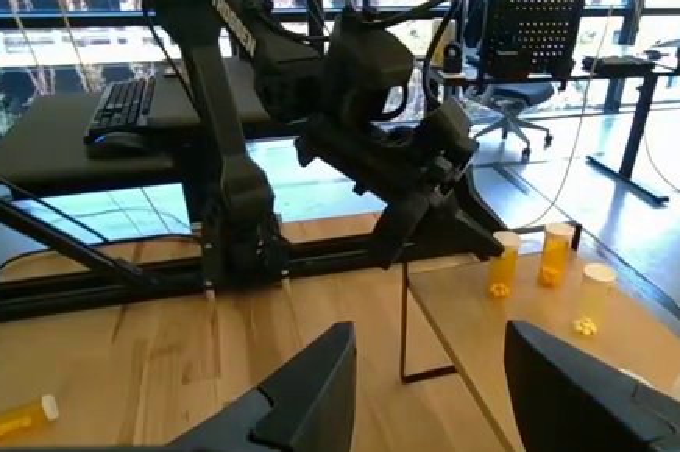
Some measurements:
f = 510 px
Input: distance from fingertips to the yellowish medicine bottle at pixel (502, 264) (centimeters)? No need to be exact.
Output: 37 centimeters
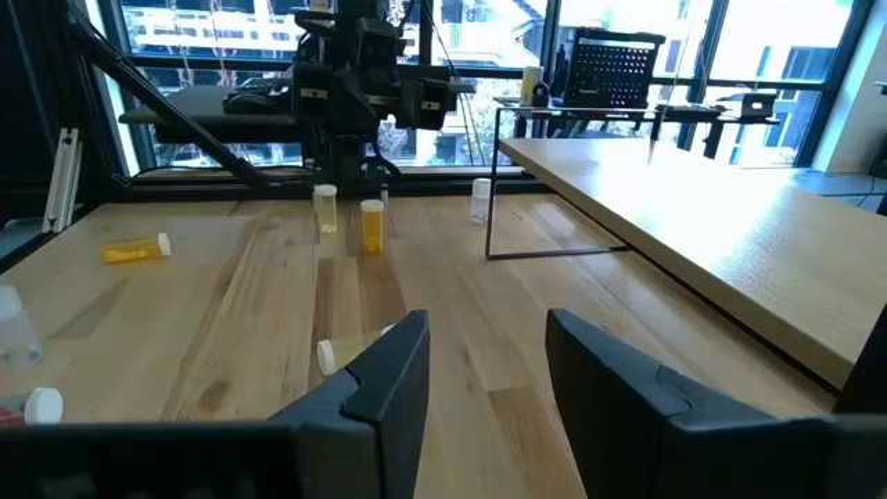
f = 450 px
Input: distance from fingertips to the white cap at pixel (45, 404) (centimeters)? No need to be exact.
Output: 33 centimeters
